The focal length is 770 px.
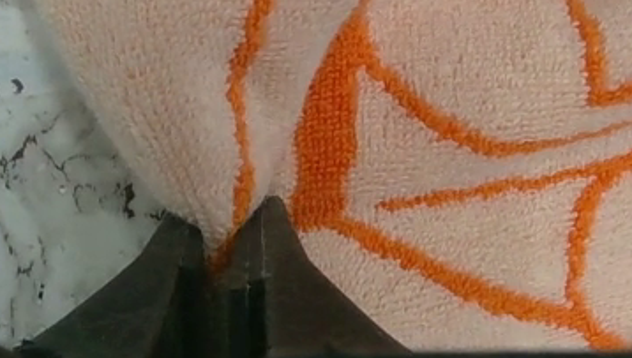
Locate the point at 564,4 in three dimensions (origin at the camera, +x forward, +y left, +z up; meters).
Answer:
(0.155, -0.050, 0.035)

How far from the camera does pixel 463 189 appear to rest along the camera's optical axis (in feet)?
0.520

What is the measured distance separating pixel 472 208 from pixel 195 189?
59 mm

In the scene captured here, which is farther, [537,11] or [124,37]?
[537,11]

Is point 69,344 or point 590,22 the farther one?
point 590,22

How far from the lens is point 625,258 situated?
17.0 centimetres

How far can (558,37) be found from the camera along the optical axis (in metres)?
0.154

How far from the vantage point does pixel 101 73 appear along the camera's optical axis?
0.134m

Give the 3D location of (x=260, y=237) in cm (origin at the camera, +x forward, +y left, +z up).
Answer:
(11.8, 0.9, -0.9)

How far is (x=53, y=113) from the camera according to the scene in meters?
0.145

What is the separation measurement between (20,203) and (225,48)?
2.00 inches

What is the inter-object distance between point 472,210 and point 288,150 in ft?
0.134

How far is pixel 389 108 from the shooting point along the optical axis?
0.495 feet

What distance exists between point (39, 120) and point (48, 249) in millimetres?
25

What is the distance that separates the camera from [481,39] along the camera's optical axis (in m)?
0.152

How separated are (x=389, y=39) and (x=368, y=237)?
0.039 metres

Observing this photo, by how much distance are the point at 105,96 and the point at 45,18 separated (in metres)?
0.019

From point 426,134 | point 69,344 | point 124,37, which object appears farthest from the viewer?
point 426,134

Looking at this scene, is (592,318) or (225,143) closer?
(225,143)

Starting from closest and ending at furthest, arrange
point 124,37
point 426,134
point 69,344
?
point 69,344, point 124,37, point 426,134

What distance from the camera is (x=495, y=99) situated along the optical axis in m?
0.154

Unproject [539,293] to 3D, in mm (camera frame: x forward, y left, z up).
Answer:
(165, -46, -23)

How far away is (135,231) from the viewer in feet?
0.504
